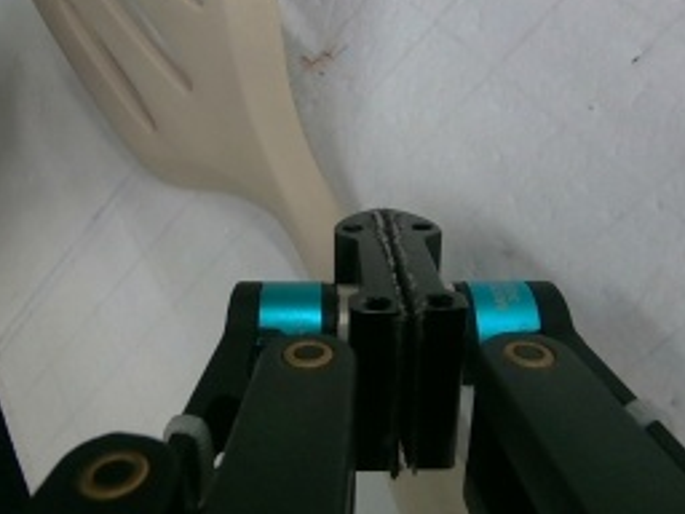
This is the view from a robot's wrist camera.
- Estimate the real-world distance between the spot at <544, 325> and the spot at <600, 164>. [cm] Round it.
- approx. 4 cm
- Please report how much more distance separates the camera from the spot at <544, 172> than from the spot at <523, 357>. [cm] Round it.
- approx. 4 cm
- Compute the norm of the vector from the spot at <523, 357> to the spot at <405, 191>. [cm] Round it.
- approx. 6 cm
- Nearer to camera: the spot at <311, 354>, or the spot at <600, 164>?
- the spot at <311, 354>
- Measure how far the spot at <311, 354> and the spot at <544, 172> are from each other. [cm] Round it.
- approx. 7 cm
